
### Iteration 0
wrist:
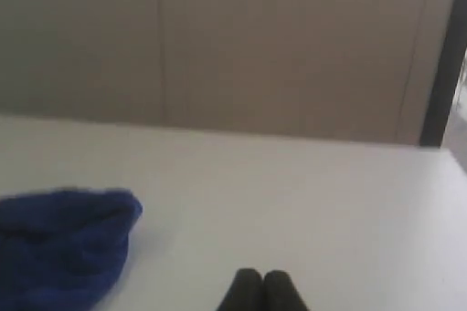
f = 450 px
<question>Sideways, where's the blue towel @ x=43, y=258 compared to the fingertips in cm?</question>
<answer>My estimate is 18.5 centimeters to the left.</answer>

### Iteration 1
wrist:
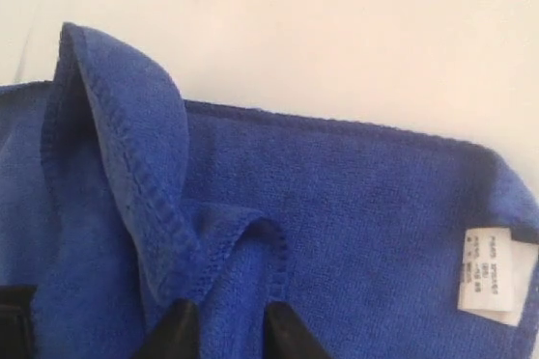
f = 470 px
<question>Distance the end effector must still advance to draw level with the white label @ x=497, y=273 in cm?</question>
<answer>About 2.9 centimeters along the axis.</answer>
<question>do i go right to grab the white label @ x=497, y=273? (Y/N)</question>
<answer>Y.</answer>
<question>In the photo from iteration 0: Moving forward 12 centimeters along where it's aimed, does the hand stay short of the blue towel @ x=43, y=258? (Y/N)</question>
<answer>Y.</answer>
